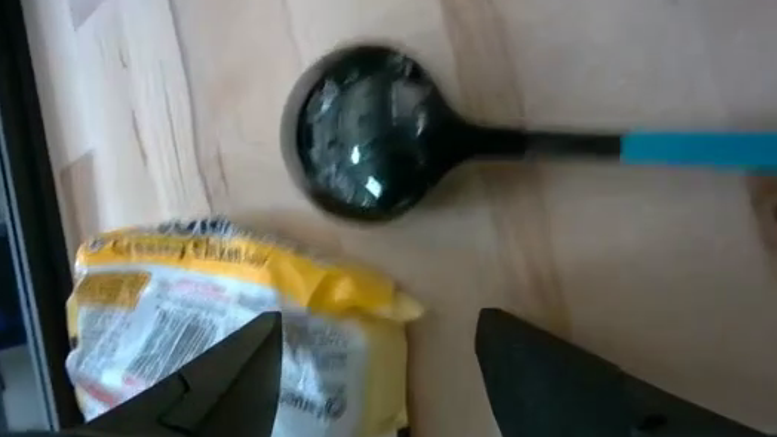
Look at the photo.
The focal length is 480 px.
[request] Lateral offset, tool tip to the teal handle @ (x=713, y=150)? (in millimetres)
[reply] 48 mm to the right
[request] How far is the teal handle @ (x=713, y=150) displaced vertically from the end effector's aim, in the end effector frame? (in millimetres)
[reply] 44 mm up
